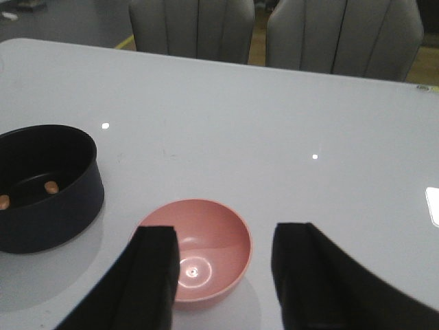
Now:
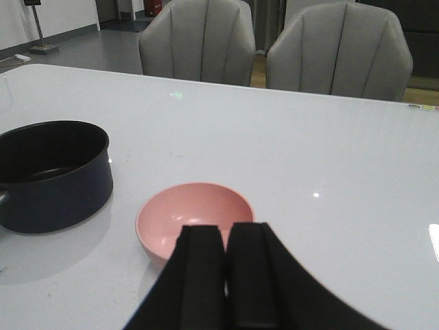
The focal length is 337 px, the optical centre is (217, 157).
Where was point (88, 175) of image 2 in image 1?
[76, 194]
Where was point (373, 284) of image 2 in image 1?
hidden
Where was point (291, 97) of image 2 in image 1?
[292, 78]
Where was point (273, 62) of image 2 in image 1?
[273, 30]
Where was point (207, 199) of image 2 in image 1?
[202, 216]
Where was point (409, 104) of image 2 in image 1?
[418, 86]
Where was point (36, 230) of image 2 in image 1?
[25, 251]
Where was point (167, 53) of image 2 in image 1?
[160, 20]
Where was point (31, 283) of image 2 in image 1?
[24, 312]
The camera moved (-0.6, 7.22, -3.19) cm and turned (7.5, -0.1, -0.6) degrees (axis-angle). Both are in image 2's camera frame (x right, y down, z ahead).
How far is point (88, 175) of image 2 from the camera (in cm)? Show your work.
Same point in image 1: (76, 194)
Lens distortion: small
Corrected for the turn = (76, 194) rotated by (-7.5, 0.1, 0.6) degrees = (73, 238)
Disparity in y = 238 - 175 = 63 px
Pixels from centre = 238 - 157 = 81 px
Depth = (focal length * move down - pixels from centre * move ahead) / disparity = (337 * 7.22 - 81 * (-3.19)) / 63 = (2433.14 - (-258.39)) / 63 = 2691.53 / 63 = 42.7 cm
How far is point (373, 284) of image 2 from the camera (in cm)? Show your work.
Same point in image 1: hidden, so can't triangulate
Depth by eye: about 38.4 cm
